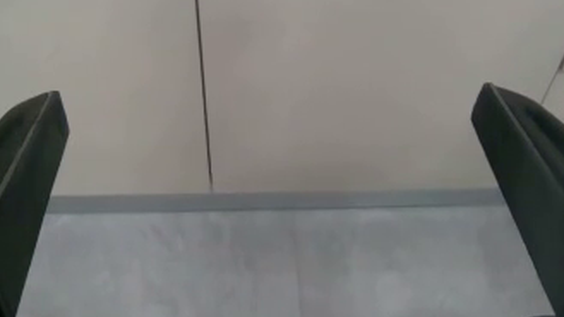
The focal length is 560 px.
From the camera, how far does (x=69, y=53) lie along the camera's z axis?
0.574m

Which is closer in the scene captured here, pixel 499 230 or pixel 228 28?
pixel 228 28

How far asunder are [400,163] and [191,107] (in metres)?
0.288

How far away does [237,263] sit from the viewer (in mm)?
821

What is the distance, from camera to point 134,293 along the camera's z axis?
30.54 inches

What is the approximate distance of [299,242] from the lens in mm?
850

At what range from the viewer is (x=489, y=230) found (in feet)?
2.906

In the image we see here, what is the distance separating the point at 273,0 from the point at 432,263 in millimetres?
474

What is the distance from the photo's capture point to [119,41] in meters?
0.569

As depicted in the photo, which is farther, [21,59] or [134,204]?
[134,204]

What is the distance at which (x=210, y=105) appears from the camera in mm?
649

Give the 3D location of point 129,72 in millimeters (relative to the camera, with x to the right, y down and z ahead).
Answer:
(-168, -94, 602)

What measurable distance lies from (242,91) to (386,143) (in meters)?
0.204

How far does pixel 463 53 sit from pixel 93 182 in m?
0.482

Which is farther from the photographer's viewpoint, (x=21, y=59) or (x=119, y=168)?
(x=119, y=168)

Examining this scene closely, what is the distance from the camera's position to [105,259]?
806mm

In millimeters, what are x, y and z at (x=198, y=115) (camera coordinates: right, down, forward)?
(-100, -51, 659)
